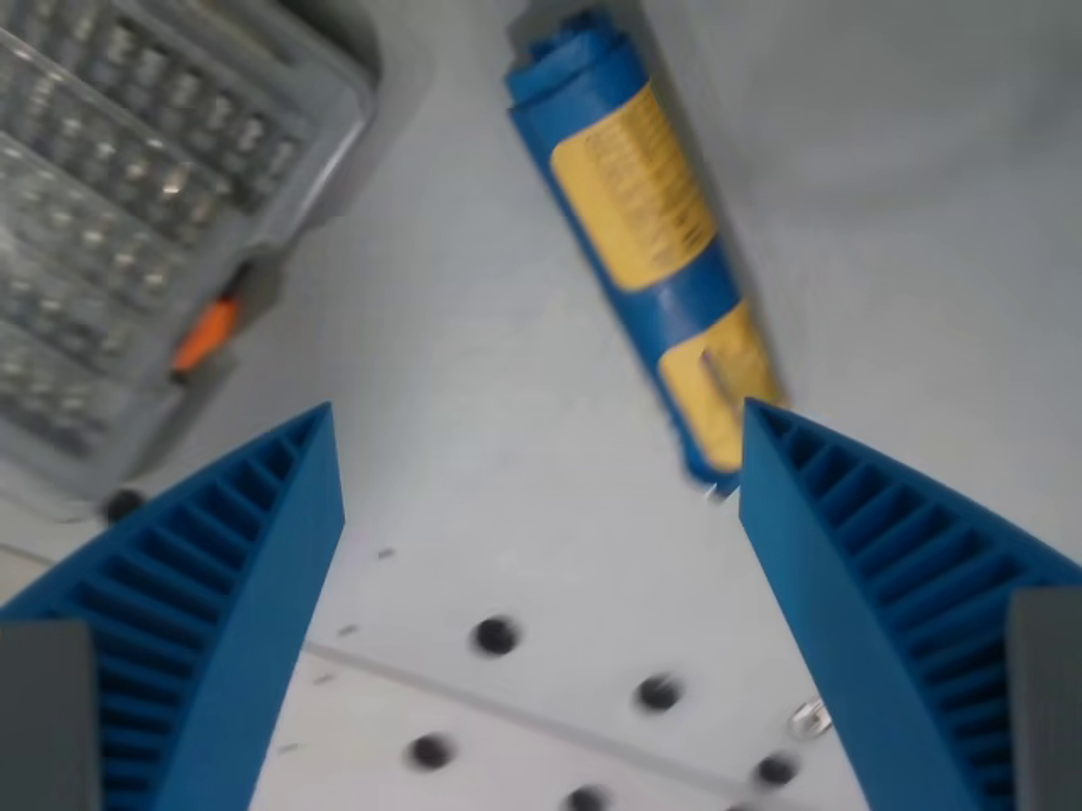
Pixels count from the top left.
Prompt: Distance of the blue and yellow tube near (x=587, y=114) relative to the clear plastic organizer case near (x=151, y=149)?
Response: About 12.3 centimeters.

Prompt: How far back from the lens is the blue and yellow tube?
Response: 28.2 centimeters or so.

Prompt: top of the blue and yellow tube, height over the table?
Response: Its top is 2.7 centimeters up.

